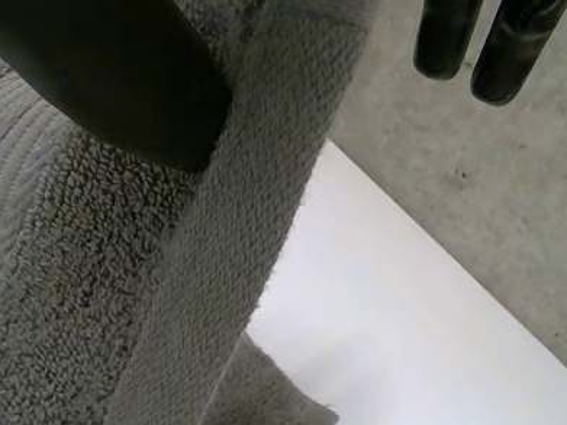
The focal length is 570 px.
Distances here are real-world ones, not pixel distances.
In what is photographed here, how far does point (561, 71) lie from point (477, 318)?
261 mm

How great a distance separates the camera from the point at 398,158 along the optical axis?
2.241 ft

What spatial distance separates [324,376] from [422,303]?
0.596ft

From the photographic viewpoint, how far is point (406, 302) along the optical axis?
0.528 m

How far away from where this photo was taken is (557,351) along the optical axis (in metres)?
0.609

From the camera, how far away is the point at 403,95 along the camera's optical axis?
0.669 m

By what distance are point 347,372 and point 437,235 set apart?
0.978 ft

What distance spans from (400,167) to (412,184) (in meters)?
0.025

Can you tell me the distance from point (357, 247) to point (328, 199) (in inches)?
2.72

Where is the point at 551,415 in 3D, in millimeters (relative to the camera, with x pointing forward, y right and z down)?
(512, 242, 183)

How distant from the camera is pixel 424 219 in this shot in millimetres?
673

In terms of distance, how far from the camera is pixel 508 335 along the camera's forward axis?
584 mm

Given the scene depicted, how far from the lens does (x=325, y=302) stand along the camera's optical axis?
46.4 centimetres

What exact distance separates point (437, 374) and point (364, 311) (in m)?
0.077

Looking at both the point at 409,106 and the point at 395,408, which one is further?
the point at 409,106

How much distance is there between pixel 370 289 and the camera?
51.4cm

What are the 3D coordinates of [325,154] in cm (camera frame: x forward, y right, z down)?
(68.9, 5.0, -6.9)

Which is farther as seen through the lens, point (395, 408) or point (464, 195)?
point (464, 195)

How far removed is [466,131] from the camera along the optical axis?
63.5cm

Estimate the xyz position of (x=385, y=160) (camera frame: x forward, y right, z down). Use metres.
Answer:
(0.693, 0.122, -0.063)
